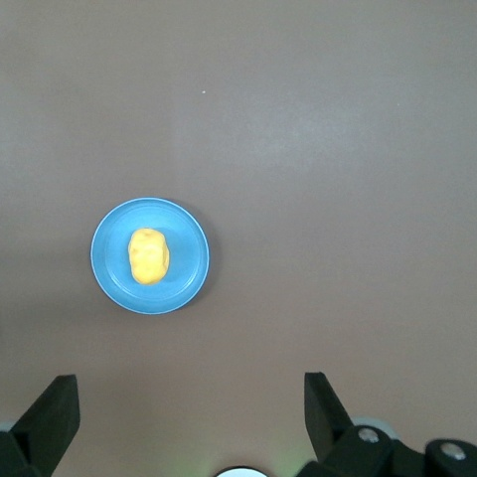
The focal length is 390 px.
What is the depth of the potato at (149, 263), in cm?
63.1
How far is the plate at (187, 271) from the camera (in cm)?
64.9
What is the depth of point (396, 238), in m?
0.647
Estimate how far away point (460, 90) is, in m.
0.609
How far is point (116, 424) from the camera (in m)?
0.712
